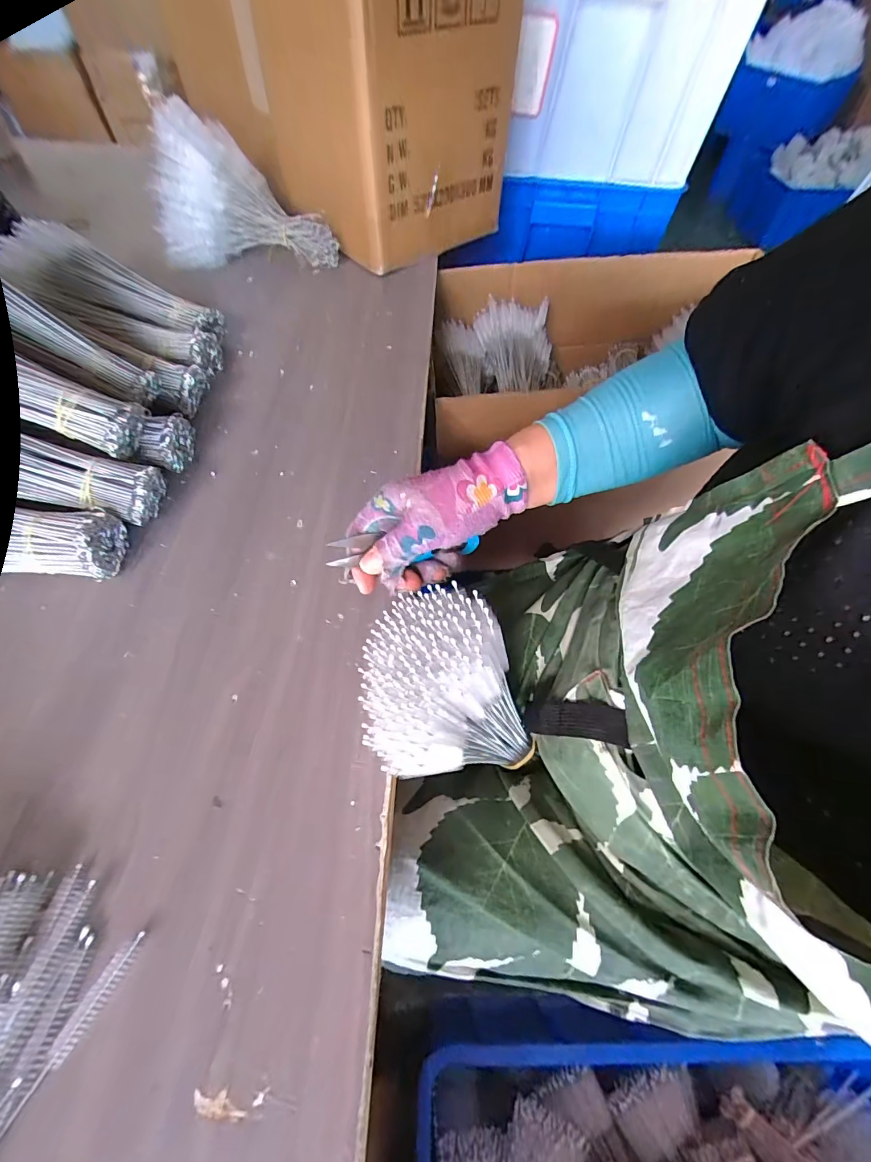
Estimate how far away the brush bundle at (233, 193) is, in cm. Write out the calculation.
Endpoints: (158, 230), (331, 230)
Physical span ≈ 23.0 cm
Span in pixels = 331 − 158 = 173 px
Focal length ≈ 430 px
Depth = focal length × physical span / span in pixels = 430 × 23.0 / 173 = 57.2 cm
